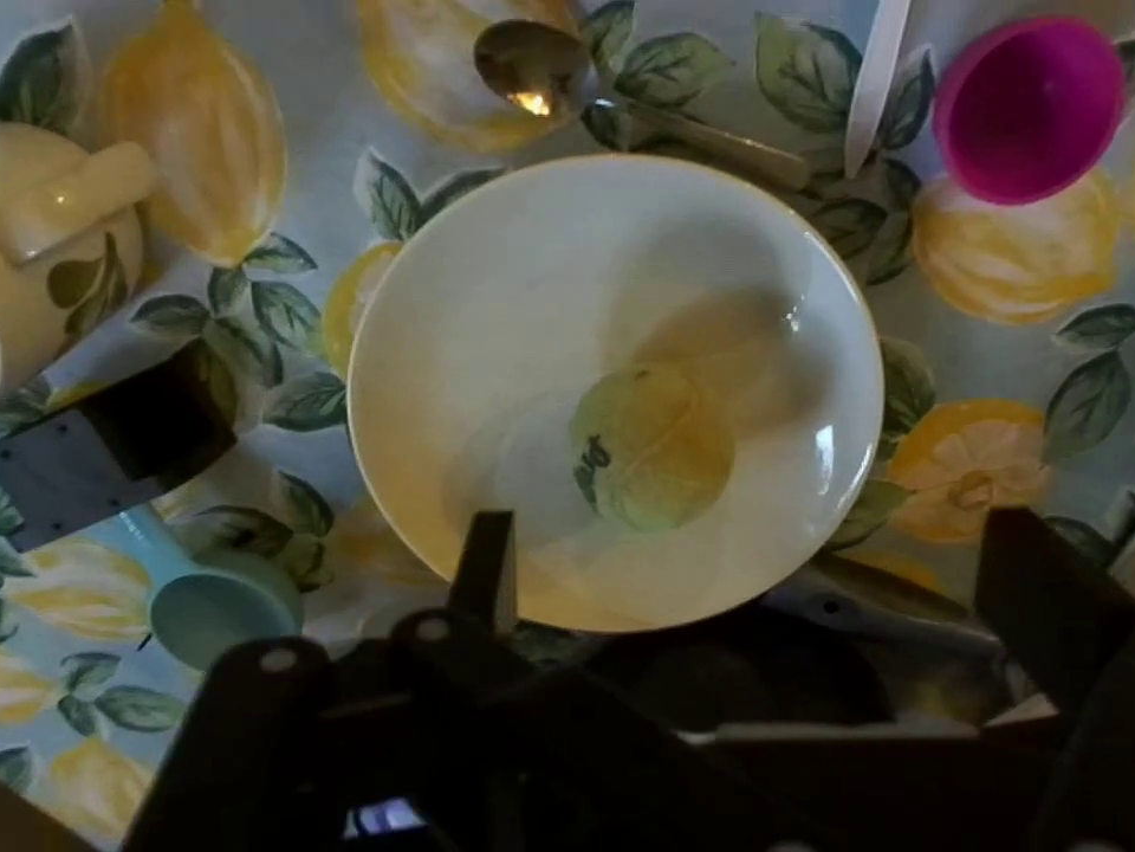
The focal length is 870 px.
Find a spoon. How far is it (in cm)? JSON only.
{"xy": [533, 68], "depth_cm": 29.7}
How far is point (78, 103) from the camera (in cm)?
32.2
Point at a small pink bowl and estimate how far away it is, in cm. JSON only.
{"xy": [1029, 110], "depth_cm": 30.5}
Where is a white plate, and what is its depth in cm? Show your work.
Pixel: (488, 284)
Edge pixels: (387, 273), (847, 507)
Apparent size = √((847 - 387)² + (507 - 273)²) = 516 px
True size ≈ 21.1 cm
Depth = focal length × true size / apparent size = 870 × 21.1 / 516 = 35.6 cm
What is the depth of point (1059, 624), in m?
0.13
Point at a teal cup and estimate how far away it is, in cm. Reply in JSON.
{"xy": [222, 614], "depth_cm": 40.9}
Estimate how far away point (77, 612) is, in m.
0.45
